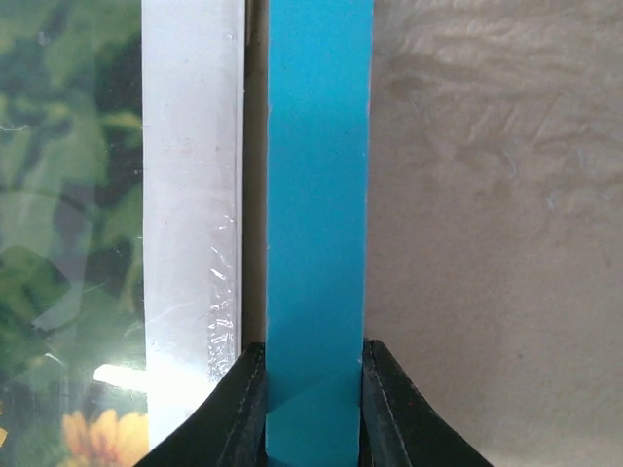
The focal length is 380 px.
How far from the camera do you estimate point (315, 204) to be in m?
0.076

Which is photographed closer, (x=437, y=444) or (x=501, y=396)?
(x=437, y=444)

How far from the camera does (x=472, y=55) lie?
0.284 ft

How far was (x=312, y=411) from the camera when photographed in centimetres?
7.9

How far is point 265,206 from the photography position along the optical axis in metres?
0.095

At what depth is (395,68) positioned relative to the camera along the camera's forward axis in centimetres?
8.9

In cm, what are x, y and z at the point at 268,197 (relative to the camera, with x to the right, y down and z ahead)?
(-0.9, -0.7, 7.7)

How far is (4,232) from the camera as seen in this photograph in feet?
0.347

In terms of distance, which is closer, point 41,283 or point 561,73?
point 561,73

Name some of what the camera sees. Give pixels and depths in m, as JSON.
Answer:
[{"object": "mat", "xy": [193, 195], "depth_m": 0.098}]

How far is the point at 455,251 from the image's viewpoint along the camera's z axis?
0.091 metres

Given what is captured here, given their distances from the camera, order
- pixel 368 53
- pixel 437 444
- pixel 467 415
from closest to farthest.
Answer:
pixel 437 444 < pixel 368 53 < pixel 467 415

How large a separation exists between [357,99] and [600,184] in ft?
0.197

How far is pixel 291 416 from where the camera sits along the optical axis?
0.079 metres

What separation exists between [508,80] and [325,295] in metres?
0.064

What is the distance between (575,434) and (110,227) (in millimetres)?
129

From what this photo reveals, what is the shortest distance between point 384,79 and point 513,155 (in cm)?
3.5

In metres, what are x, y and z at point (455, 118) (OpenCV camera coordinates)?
(0.033, -0.026, 0.088)
